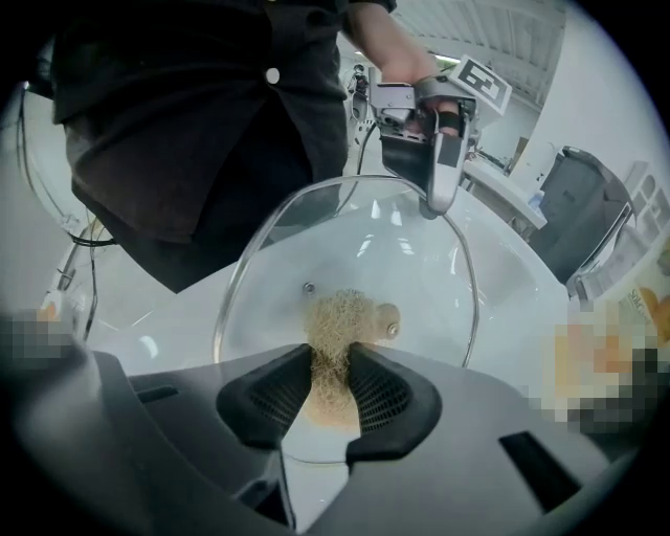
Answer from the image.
How far does the camera sit from the point at <472, 245> (inches)? ~8.9 inches
How far does the camera sit from the point at <354, 387> (inches)? ~3.6 inches
How far does the camera sit from the point at <320, 387> (inches)? ~3.8 inches
How far does the camera sit from the point at <400, 172> (inches)? ~6.1 inches
How far does the camera sit from the point at <283, 375> (inches)? ~2.7 inches
How far does the camera sit from the point at <205, 325> (inches)? ~4.1 inches
